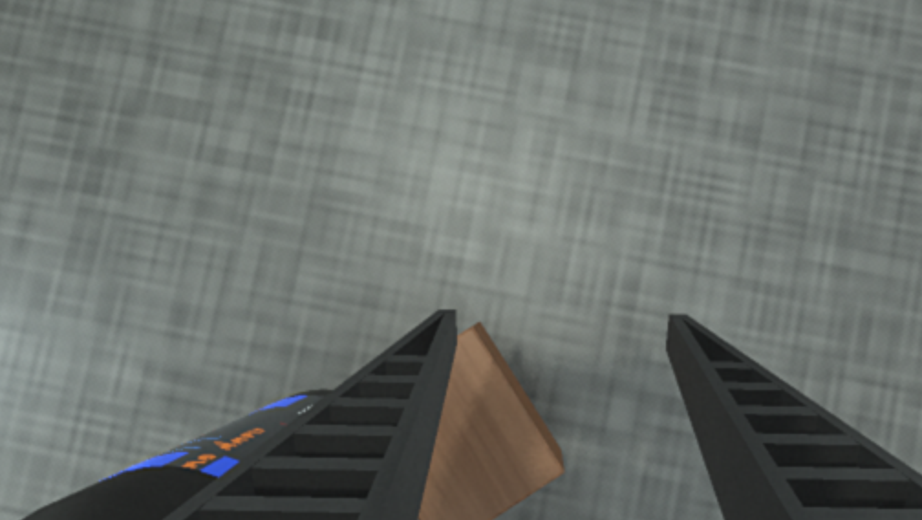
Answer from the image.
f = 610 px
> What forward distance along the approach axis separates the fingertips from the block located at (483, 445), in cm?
Around 7 cm to go.
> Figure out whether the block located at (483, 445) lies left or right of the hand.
Left, as far as I can tell.
